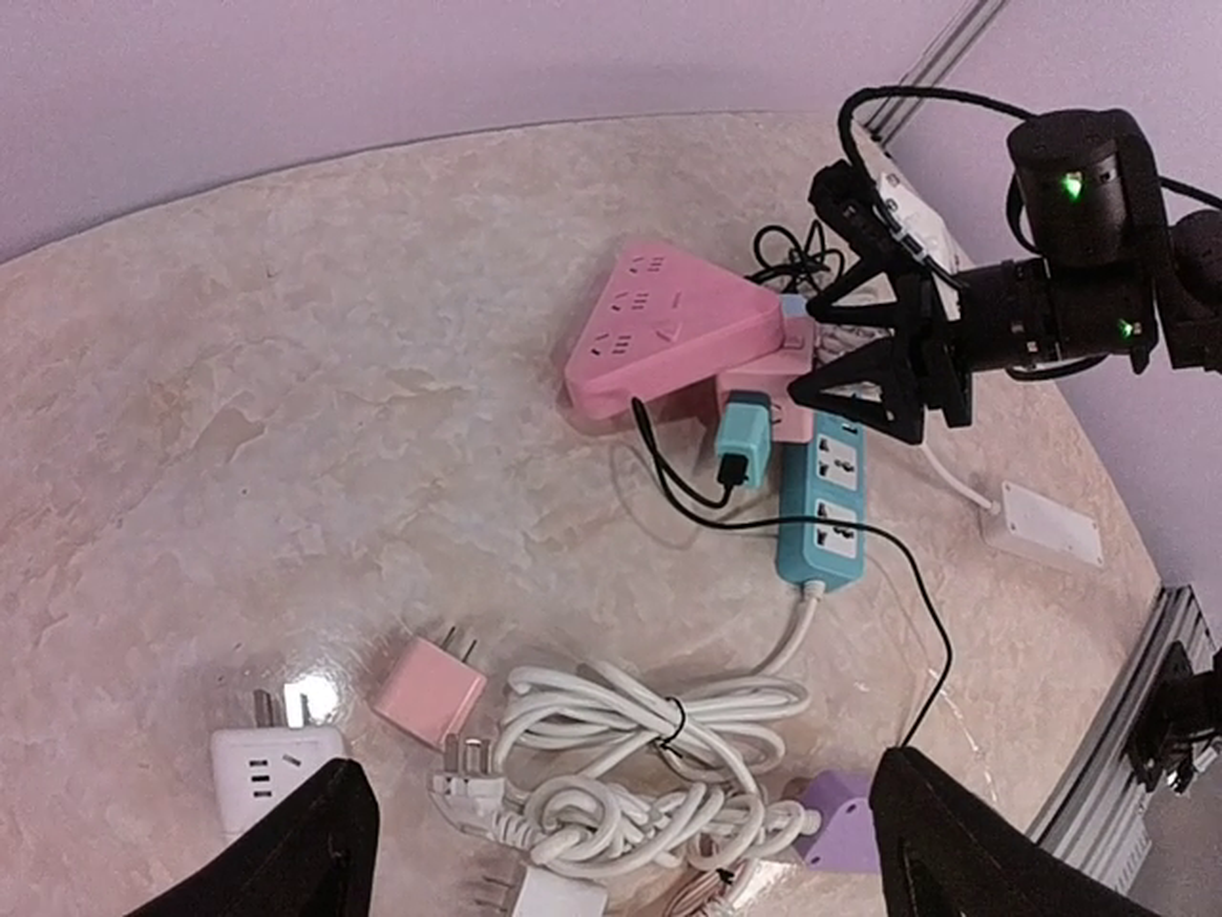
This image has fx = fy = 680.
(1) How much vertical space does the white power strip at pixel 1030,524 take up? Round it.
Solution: About 3cm.
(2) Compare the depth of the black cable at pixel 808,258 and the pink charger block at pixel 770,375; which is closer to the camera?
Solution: The pink charger block.
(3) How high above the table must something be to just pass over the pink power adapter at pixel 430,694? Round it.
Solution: About 3cm.
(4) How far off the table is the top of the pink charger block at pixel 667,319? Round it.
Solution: About 9cm.
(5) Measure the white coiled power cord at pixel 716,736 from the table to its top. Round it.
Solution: About 7cm.
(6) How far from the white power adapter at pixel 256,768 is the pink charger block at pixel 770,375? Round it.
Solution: About 34cm.
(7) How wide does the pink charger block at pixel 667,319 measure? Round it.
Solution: About 11cm.
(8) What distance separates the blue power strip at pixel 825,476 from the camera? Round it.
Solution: About 43cm.
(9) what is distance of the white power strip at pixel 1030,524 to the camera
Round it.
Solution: About 51cm.
